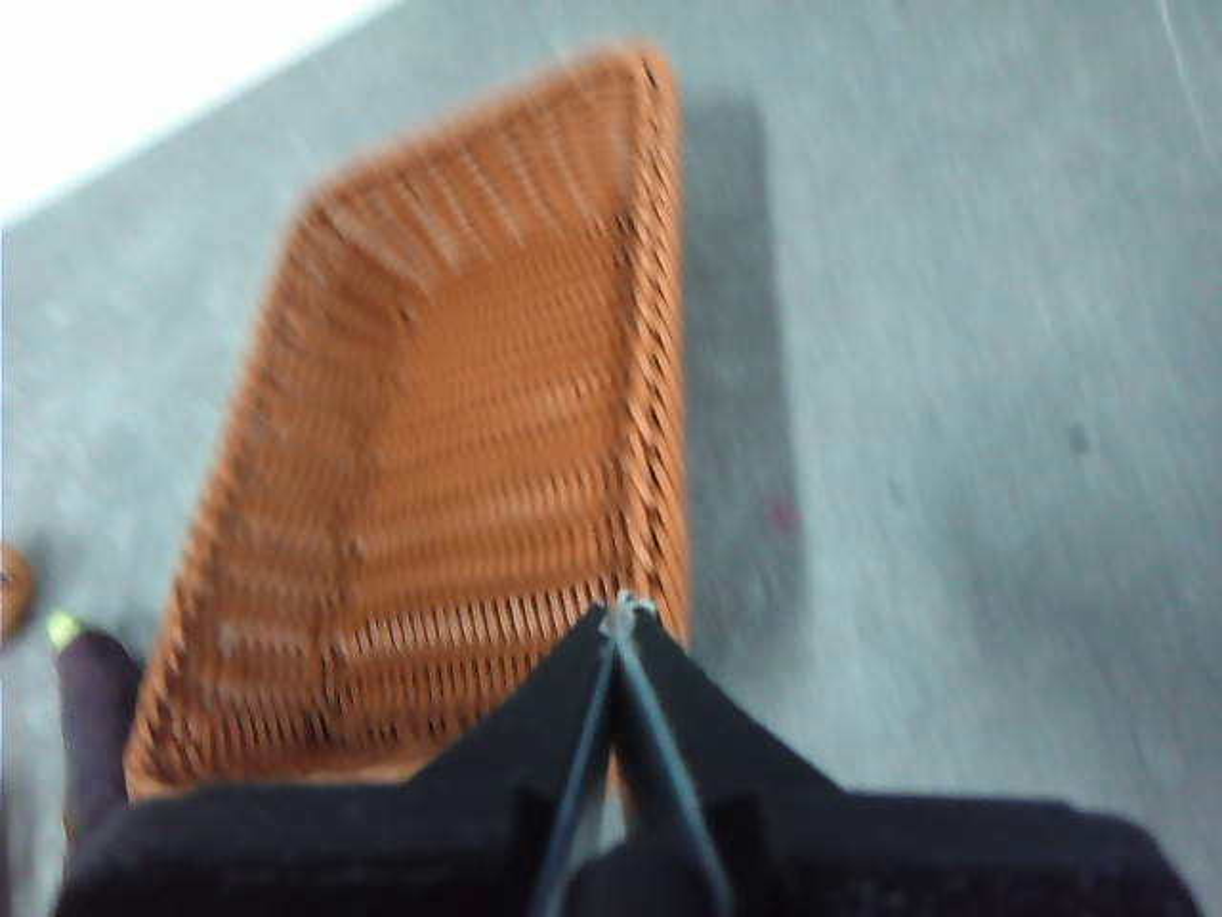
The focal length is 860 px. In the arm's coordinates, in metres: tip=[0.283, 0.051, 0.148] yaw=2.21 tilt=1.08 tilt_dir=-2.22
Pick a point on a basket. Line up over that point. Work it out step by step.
Basket: at (447, 469)
Spot straight below the gripper: (850, 824)
Offset right in the image ≈ -0.136 m
Offset up in the image ≈ 0.142 m
Image right, in the arm's axes = (cos(yaw), sin(yaw)) = (cos(2.21), sin(2.21)) = (-0.597, 0.803)
Image up, in the arm's axes = (-sin(yaw), cos(yaw)) = (-0.803, -0.597)
Move = offset right × image right + offset up × image up = -0.136 × (-0.597, 0.803) + 0.142 × (-0.803, -0.597) = (-0.033, -0.194) m
Goal = tip + move = (0.283, 0.051) + (-0.033, -0.194) = (0.250, -0.143) m
Length of the move = √((-0.033)² + (-0.194)²) = 0.197 m
Lined up already (within 0.02 m)? 0.197 ≥ 0.02, so no
